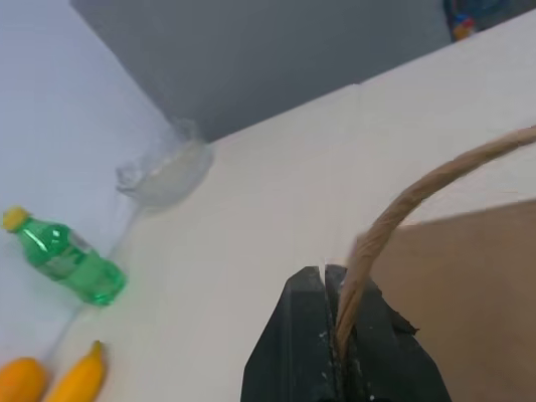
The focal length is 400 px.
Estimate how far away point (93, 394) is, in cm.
40.2
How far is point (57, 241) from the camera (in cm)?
46.4
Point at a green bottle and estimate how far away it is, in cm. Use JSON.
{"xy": [56, 251], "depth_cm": 46.1}
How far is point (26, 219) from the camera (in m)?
0.45
